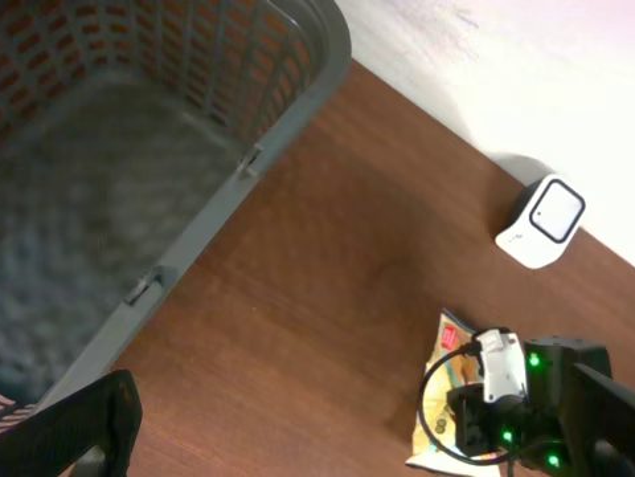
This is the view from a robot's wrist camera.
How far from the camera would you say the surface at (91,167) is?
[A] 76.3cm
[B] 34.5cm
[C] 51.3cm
C
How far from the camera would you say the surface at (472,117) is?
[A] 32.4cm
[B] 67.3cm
B
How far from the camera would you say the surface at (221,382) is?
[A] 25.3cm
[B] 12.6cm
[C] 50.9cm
C
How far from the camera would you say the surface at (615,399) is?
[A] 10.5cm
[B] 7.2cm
B
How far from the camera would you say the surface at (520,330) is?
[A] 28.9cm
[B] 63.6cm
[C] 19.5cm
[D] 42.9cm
B
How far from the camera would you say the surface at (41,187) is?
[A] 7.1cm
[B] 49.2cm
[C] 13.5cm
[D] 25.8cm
B
